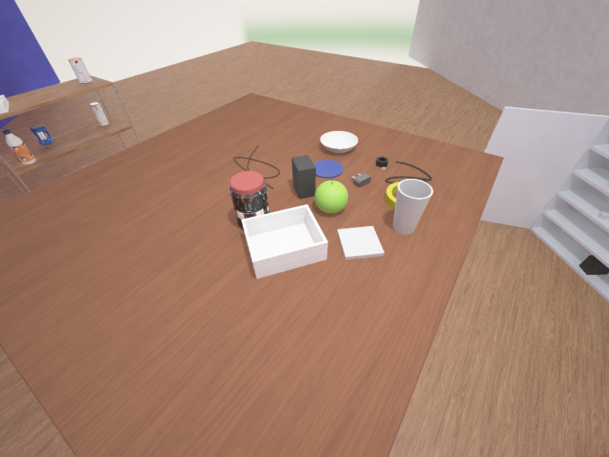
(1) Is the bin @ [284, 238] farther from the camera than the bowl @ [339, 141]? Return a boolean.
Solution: False
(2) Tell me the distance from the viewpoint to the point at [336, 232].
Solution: 0.65 meters.
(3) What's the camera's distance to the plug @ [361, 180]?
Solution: 0.76 meters.
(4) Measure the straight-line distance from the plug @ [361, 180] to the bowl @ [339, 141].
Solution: 0.25 meters.
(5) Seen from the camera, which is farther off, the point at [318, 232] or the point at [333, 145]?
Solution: The point at [333, 145].
